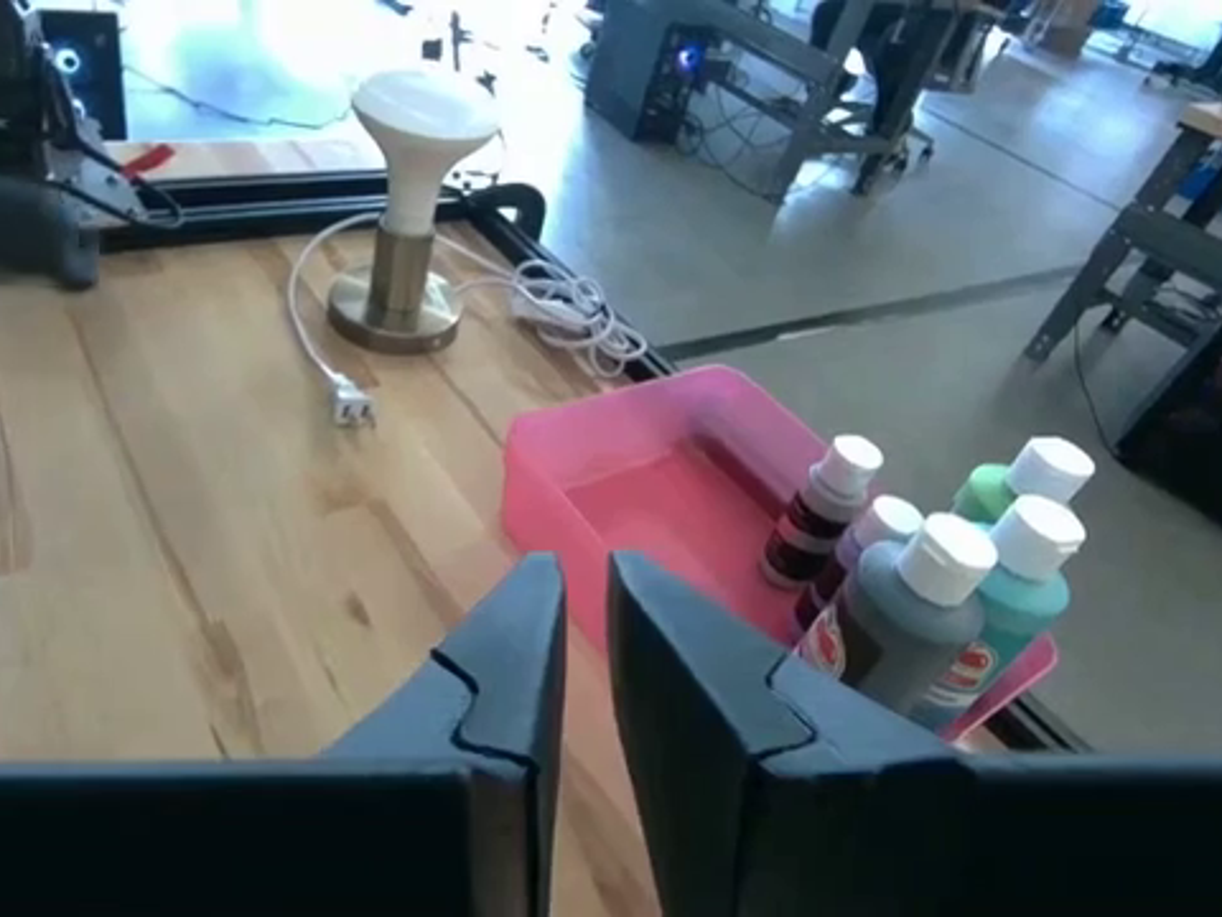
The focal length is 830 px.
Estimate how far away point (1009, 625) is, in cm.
32.5
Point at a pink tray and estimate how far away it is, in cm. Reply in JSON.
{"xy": [655, 469], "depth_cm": 55.2}
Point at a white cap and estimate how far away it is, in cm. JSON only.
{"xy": [948, 559], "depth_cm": 29.3}
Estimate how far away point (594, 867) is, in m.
0.346
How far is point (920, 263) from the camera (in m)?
3.161
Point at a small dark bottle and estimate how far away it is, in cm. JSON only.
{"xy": [823, 508], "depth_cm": 45.3}
